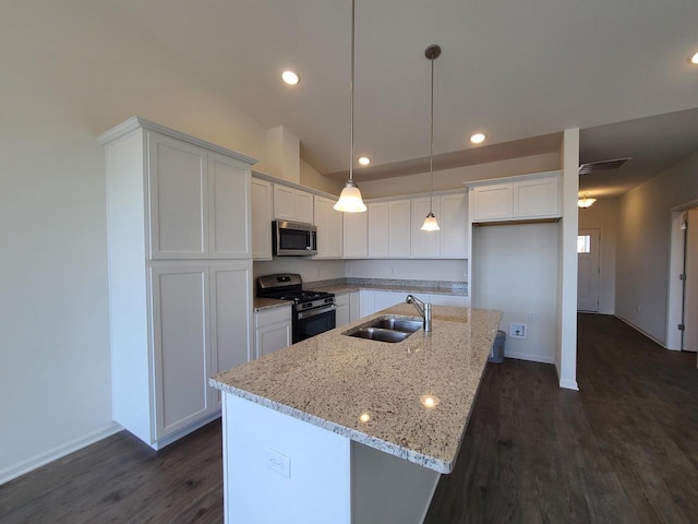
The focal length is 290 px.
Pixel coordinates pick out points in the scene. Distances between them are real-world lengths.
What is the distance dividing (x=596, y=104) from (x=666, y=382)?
3104 millimetres

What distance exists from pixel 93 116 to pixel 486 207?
3.97 meters

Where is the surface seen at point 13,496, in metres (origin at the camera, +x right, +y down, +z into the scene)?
(-2.03, 1.41, 1.73)

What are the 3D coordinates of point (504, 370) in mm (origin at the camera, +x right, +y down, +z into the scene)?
(1933, 1349, 3555)

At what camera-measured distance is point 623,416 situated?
99.5 inches

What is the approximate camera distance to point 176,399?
2160 millimetres

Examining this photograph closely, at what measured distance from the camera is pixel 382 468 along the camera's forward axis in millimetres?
1095

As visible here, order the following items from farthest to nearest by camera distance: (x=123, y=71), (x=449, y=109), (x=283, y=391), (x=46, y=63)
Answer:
(x=449, y=109) → (x=123, y=71) → (x=46, y=63) → (x=283, y=391)

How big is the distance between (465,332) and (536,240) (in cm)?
269

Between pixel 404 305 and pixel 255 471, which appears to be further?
pixel 404 305

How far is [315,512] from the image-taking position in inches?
38.6

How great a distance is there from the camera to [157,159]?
2021 mm

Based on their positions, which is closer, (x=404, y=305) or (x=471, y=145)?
(x=404, y=305)

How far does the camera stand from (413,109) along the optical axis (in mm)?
3102

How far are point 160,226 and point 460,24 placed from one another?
272 cm

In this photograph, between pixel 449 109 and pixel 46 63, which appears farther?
pixel 449 109

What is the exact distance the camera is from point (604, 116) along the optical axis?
280 cm

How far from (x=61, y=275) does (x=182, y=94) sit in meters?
1.93

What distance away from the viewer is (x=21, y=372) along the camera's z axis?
193 cm

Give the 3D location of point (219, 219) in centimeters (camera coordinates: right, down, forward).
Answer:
(-111, -36, 245)

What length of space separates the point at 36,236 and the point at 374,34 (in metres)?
2.96

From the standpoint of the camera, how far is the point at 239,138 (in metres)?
3.35

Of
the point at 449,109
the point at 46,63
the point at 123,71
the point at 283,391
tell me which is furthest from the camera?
the point at 449,109
